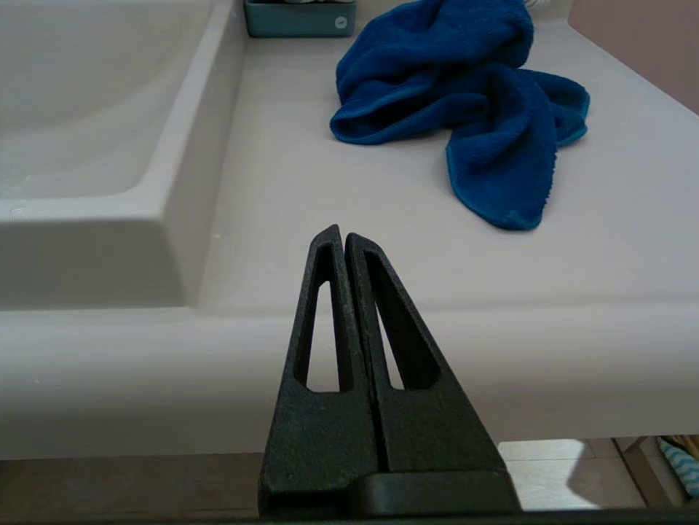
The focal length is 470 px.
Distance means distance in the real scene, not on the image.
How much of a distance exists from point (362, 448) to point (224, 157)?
288 millimetres

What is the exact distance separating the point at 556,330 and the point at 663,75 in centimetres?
64.6

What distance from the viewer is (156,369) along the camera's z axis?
0.658ft

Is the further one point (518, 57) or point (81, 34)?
point (81, 34)

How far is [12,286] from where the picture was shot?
20.2 cm

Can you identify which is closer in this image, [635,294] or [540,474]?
[635,294]

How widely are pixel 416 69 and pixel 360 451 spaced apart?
0.304 meters

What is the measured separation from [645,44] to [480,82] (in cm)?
45.7

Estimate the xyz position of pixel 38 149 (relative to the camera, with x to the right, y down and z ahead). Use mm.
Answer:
(-300, -109, 428)

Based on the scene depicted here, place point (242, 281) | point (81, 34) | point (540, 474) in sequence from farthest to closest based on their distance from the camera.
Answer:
point (540, 474) > point (81, 34) > point (242, 281)

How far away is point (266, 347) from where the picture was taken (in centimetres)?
20.6

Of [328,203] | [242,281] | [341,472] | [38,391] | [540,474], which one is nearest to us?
[341,472]

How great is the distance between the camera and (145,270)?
0.672 feet

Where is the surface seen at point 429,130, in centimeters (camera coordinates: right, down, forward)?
(6.1, -10.2, 36.7)

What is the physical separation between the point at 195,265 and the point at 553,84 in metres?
0.313

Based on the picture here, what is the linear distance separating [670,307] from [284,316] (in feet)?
0.612

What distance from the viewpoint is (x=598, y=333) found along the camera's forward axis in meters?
0.225

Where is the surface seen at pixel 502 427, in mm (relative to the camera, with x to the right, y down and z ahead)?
(74, 81, 234)

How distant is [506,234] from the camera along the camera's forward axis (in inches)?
11.05

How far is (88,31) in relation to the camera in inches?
16.35

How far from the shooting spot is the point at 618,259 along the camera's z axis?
10.52 inches

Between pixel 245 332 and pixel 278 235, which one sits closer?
pixel 245 332

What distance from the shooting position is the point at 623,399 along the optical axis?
0.230 m
